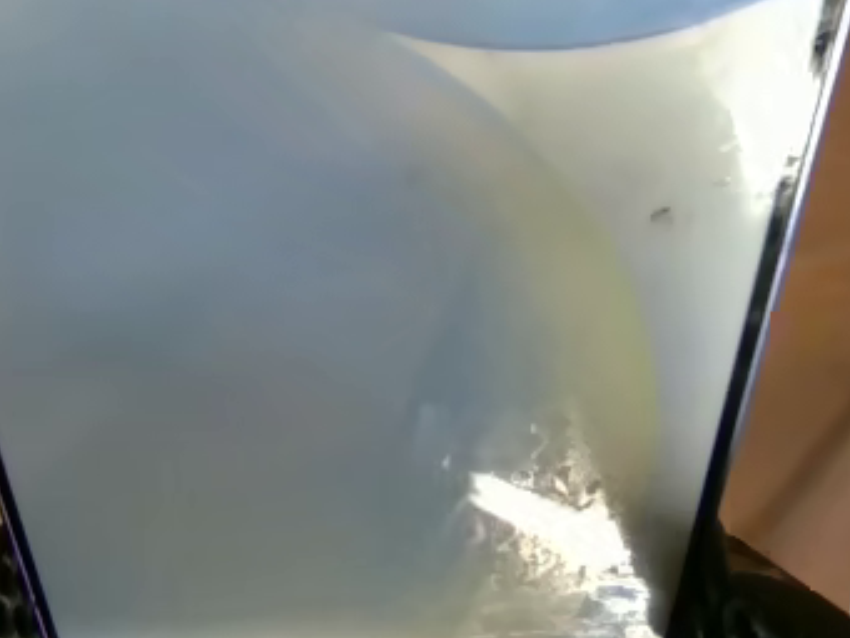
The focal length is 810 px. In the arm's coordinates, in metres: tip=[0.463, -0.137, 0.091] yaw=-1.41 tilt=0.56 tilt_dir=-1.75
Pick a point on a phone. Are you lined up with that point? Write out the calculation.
Phone: pixel (352, 103)
Spot straight below the gripper: (365, 569)
Offset right in the picture: about 0.003 m
Offset up in the picture: about 0.055 m
Picture right, in the arm's axes = (cos(yaw), sin(yaw)) = (cos(-1.41), sin(-1.41)) = (0.160, -0.987)
Picture up, in the arm's axes = (-sin(yaw), cos(yaw)) = (0.987, 0.160)
Move = offset right * picture right + offset up * picture up = 0.003 * (0.160, -0.987) + 0.055 * (0.987, 0.160) = (0.055, 0.006) m
New position = tip + move = (0.463, -0.137) + (0.055, 0.006) = (0.518, -0.131) m
Distance to move = sqrt(0.055^2 + 0.006^2) = 0.055 m
Lined up (within 0.02 m)? 0.055 >= 0.02, so no
